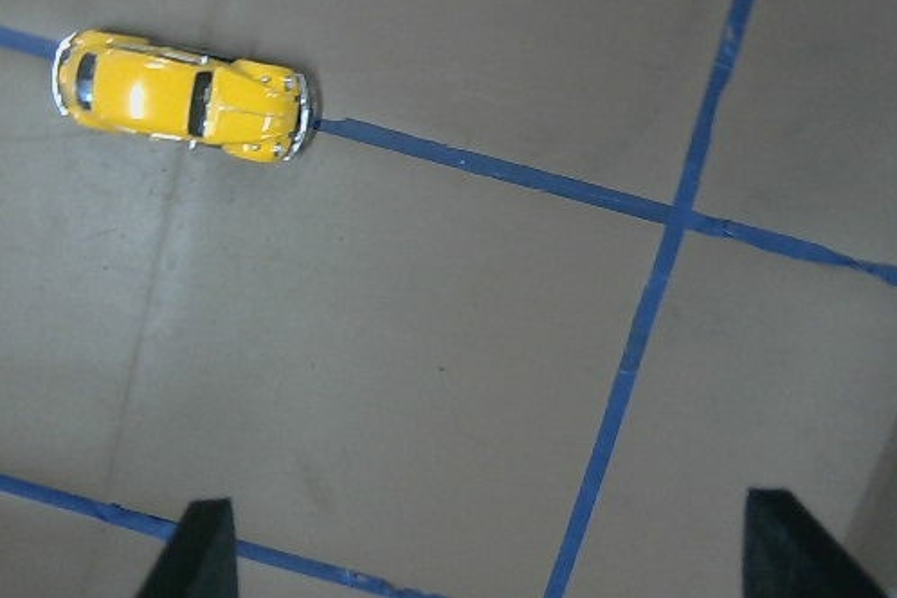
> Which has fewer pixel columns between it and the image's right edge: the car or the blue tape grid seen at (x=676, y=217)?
The blue tape grid
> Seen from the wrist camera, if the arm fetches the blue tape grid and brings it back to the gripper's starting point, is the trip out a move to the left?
No
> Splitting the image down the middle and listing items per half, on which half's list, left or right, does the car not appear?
Right
